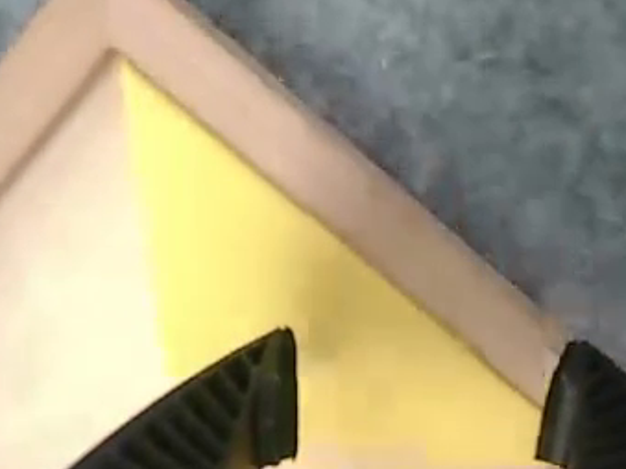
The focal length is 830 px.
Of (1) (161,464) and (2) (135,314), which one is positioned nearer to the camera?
(1) (161,464)

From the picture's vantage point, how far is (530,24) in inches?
4.58

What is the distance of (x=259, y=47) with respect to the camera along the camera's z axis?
0.120 meters

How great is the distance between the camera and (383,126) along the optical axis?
0.404 feet

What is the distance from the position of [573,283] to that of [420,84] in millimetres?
41

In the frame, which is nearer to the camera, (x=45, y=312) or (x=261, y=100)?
(x=261, y=100)

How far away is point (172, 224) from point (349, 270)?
0.026 meters

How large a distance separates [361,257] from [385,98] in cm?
2.4

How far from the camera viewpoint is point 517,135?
4.82 inches

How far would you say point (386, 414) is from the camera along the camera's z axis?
133 mm

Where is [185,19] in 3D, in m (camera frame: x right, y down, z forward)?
(-0.017, -0.028, 0.109)

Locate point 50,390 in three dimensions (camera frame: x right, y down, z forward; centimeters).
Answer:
(-4.4, 2.6, 14.2)

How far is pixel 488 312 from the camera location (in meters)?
0.123

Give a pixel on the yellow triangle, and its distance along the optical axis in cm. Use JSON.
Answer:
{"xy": [242, 281], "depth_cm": 12.3}

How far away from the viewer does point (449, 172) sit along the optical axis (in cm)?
12.5

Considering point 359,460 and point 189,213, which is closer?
point 189,213

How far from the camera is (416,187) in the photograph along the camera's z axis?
0.127 meters
